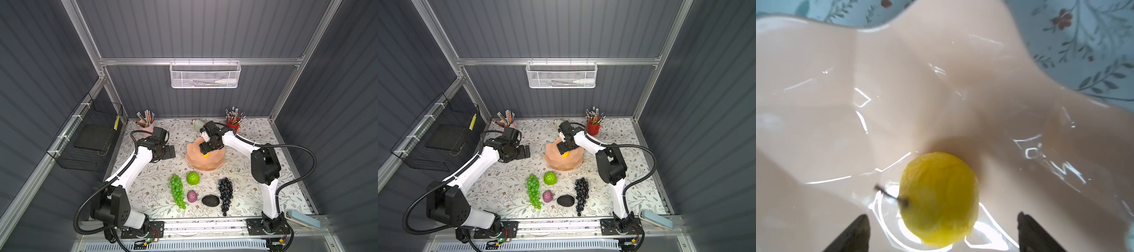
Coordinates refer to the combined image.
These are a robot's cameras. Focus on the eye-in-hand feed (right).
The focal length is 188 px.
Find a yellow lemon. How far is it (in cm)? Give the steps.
Pixel: (939, 198)
Opposite edges: (905, 224), (972, 170)
Size in the image = sqrt((972 - 905)^2 + (224 - 170)^2) = 86 px
Physical size: about 5.0 cm
Depth = focal length * physical size / size in the image = 188 * 5.0 / 86 = 10.9 cm
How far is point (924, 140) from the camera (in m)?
0.139
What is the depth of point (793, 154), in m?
0.124
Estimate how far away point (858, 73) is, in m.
0.115
